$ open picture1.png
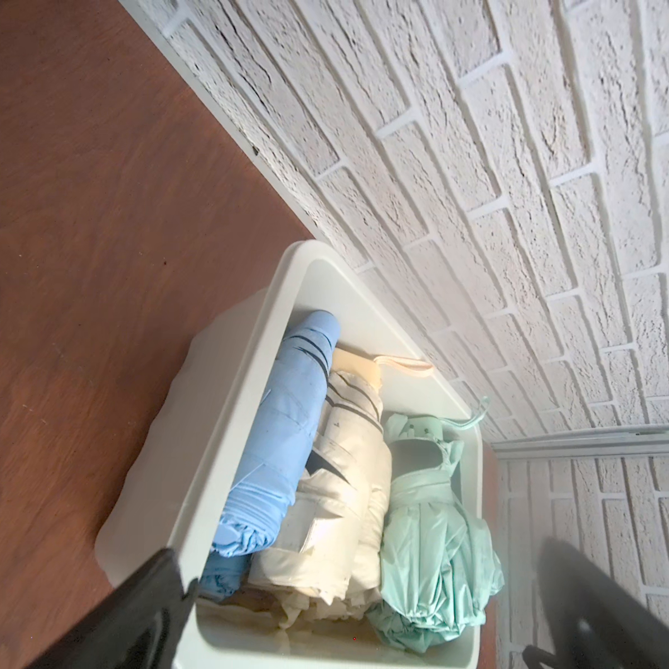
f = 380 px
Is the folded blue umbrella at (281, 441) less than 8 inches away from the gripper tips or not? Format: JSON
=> {"value": true}
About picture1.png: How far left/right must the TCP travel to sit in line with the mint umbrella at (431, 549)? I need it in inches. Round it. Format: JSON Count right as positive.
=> {"right_in": 2}
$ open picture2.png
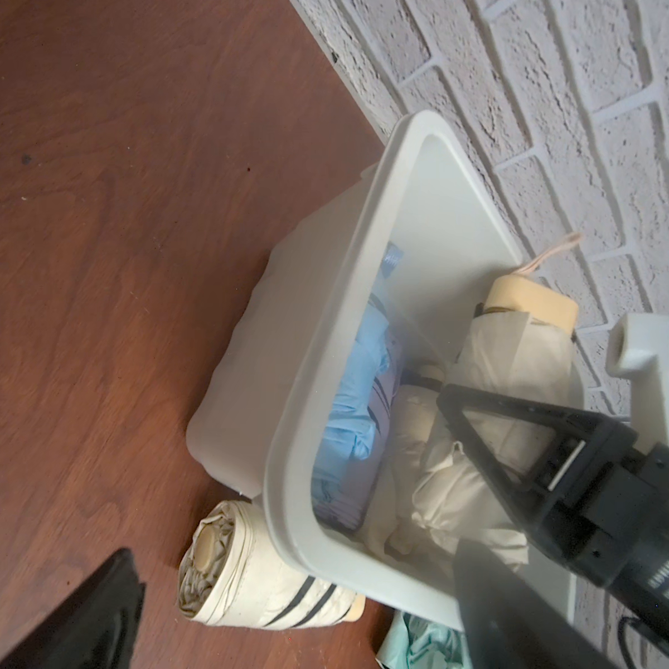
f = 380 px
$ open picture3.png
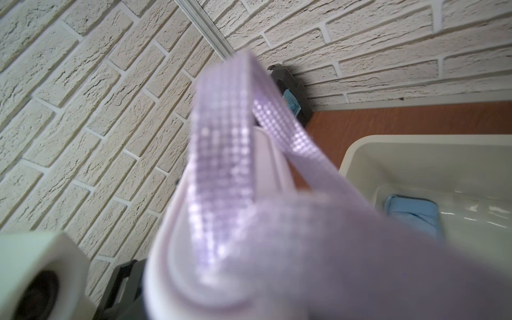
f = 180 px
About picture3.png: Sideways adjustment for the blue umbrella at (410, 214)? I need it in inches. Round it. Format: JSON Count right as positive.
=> {"right_in": 9}
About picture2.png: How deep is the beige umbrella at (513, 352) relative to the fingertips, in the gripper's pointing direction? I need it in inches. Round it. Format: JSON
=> {"value_in": 6}
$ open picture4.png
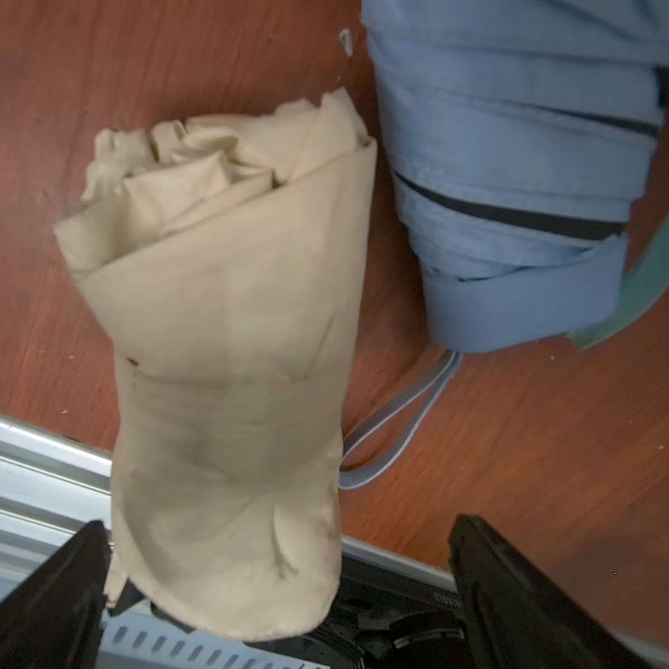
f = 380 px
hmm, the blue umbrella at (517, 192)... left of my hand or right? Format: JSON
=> {"value": "right"}
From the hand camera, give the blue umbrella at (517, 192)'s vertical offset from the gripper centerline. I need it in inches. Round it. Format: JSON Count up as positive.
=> {"up_in": 3}
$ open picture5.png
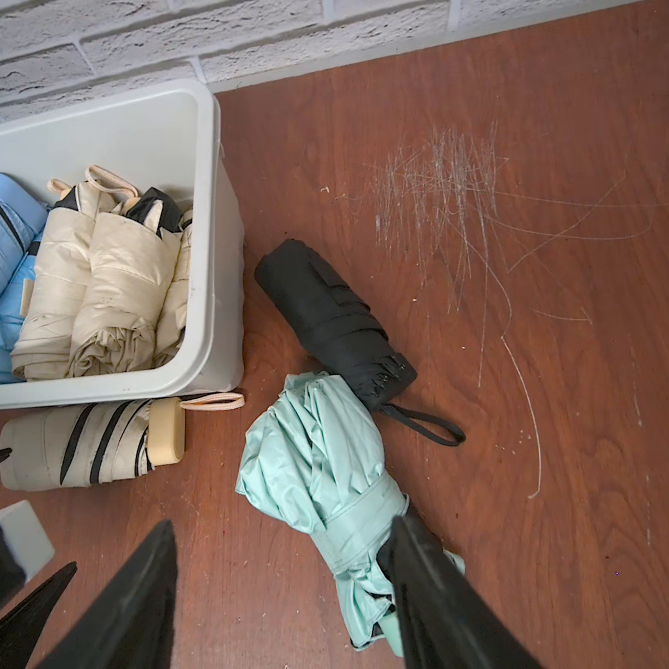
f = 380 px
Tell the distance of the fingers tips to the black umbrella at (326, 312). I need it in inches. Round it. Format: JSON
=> {"value_in": 9}
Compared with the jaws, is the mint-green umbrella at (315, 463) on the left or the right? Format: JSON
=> {"value": "right"}
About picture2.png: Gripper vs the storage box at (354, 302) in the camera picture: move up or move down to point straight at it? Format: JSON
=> {"value": "up"}
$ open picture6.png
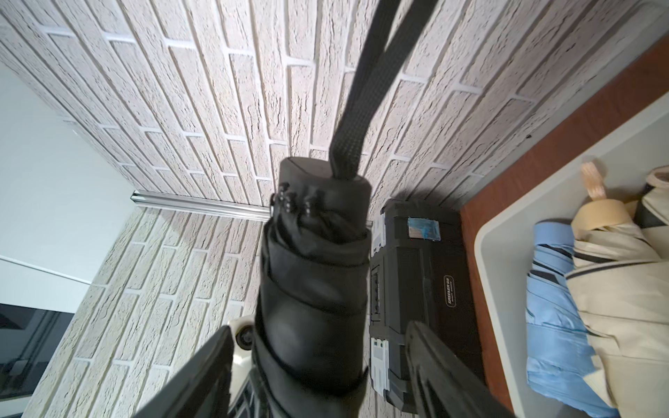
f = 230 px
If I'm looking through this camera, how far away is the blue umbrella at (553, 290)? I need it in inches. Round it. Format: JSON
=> {"value_in": 9}
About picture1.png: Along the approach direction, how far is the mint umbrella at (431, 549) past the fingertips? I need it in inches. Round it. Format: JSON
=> {"value_in": 5}
